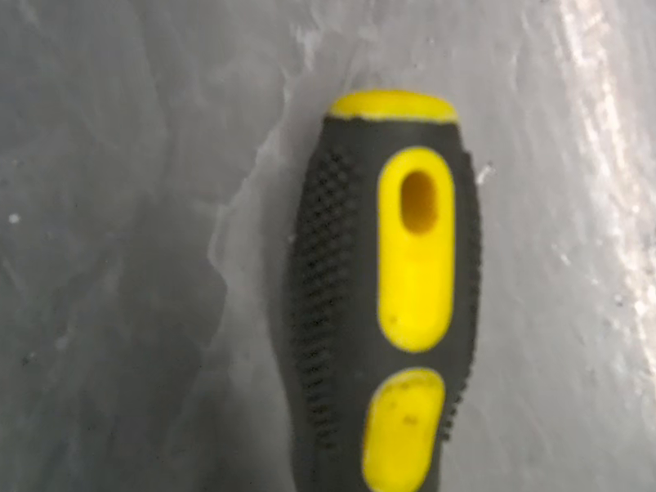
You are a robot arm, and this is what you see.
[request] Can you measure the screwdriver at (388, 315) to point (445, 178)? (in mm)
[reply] 18 millimeters
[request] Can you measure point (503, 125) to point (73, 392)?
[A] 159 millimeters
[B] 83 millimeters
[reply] [B]
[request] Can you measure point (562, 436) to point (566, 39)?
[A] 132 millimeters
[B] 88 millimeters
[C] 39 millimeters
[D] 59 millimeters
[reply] [D]
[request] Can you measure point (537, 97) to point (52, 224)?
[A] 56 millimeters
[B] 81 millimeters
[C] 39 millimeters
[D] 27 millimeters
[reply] [B]
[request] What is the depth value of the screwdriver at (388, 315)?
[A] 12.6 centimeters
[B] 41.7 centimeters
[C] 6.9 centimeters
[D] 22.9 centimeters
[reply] [C]
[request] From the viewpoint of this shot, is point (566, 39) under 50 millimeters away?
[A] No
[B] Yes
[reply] [A]
